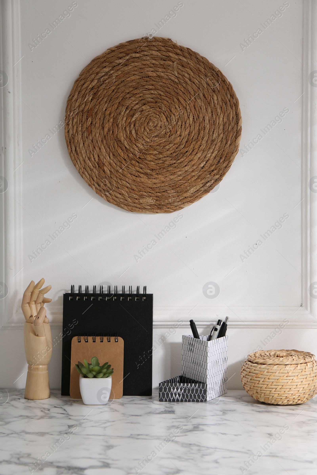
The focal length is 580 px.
**Depth reading at the spiral binding wire at <107, 293> (inches)? Just the number.**
44.6

**Find out if the brown notebook cover at <102, 356> is farther than 29 inches from the camera
True or false?**
true

**What depth does the camera see the black patterned tray at (inches)? Just the number.**
42.0

**Based on this photo, what's the distance between the white pen holder box at <205, 363> and the brown notebook cover at <102, 356> (inches)? Just the number.**
7.7

**How far is the white pen holder box from me, looking through this camera (inches)? Just the number.**
42.4

**How far away does the black spiral notebook at <112, 324> sit from the point where this was shot (inches)? Just the number.**
44.2

